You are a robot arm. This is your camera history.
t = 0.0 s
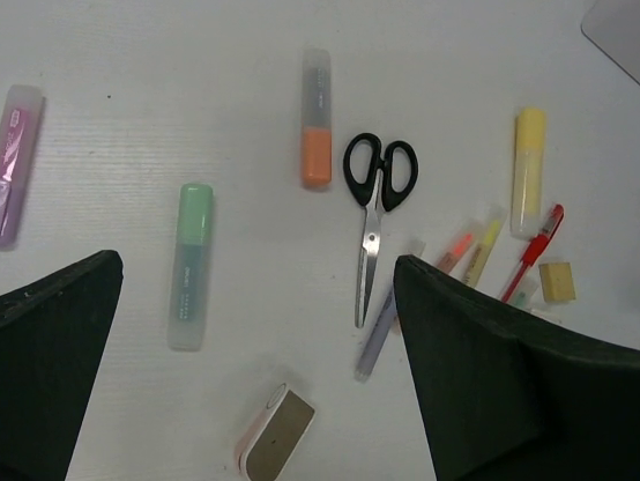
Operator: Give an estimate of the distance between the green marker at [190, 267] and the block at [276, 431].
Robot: Approximately 4.8 inches
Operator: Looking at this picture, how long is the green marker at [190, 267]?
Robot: Approximately 4.7 inches
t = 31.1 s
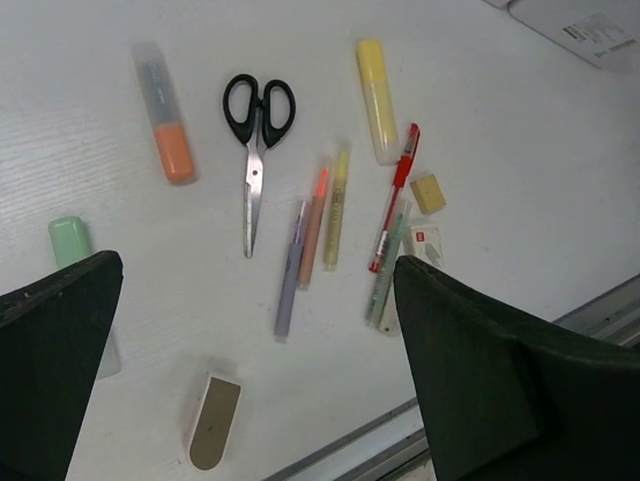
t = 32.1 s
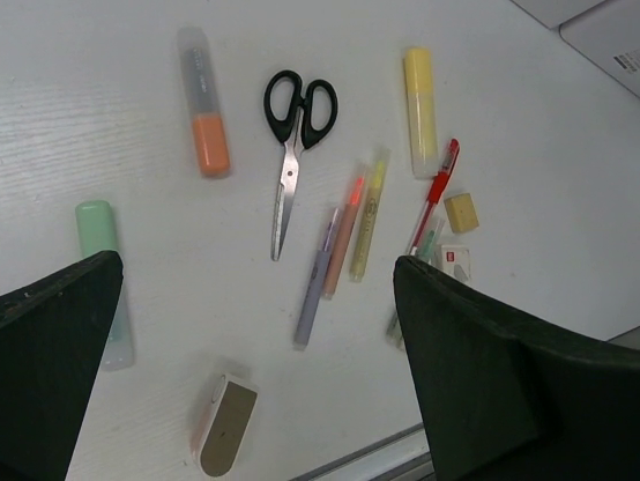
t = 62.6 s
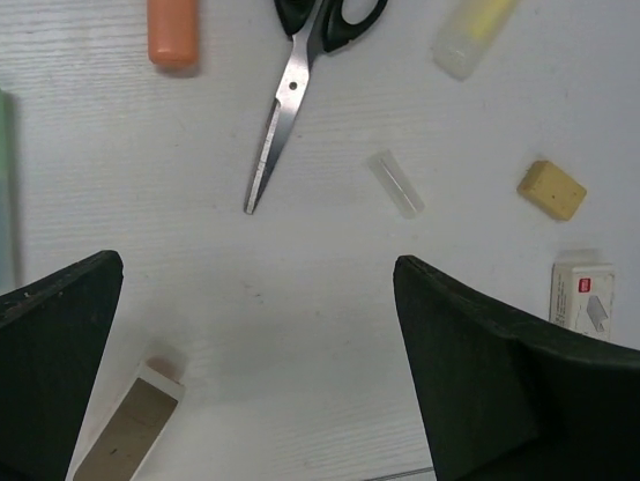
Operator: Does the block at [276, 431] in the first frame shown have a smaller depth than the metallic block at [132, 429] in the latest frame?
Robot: No
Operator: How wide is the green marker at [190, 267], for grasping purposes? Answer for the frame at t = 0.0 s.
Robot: Approximately 1.0 inches
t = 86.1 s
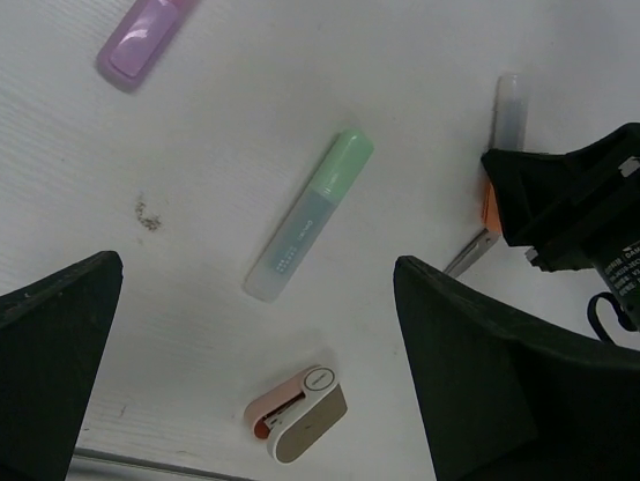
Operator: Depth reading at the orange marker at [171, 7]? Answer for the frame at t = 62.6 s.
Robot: Approximately 8.4 inches
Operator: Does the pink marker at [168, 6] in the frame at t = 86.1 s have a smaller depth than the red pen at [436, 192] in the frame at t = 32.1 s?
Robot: Yes
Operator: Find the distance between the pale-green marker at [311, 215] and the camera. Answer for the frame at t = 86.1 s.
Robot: Approximately 10.7 inches
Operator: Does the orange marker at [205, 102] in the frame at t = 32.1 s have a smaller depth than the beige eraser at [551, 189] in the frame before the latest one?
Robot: No
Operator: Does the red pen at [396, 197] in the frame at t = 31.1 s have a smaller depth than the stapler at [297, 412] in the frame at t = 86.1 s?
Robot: No
